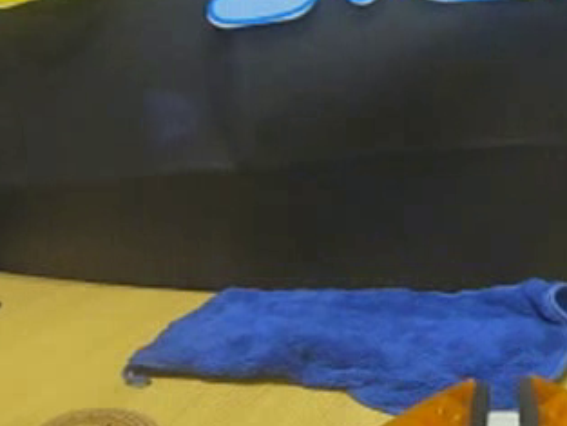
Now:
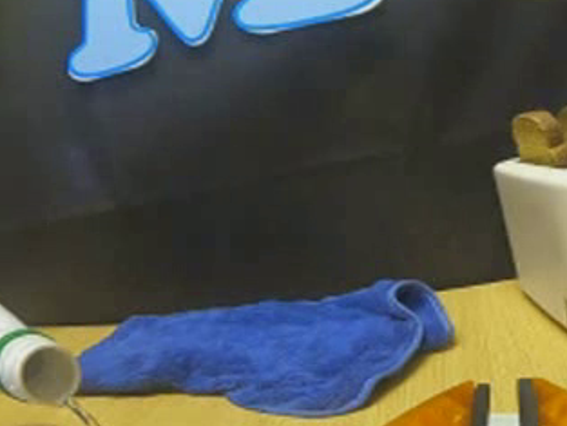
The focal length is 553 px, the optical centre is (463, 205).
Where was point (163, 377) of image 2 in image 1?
[277, 366]
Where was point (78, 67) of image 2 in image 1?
[219, 13]
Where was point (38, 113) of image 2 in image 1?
[163, 57]
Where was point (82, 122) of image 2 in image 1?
[213, 72]
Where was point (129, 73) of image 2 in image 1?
[278, 25]
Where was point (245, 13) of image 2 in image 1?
out of view
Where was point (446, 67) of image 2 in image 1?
out of view
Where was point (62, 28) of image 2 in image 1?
out of view
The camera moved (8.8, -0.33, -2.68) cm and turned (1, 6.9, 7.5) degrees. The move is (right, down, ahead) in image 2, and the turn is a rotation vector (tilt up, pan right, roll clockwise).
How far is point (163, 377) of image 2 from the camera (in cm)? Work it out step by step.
Match in image 1: (277, 366)
Lens distortion: too large to triangulate
Depth by eye ~ 36.7 cm
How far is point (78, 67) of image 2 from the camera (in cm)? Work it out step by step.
Match in image 1: (219, 13)
Lens distortion: too large to triangulate
Depth by eye ~ 44.6 cm
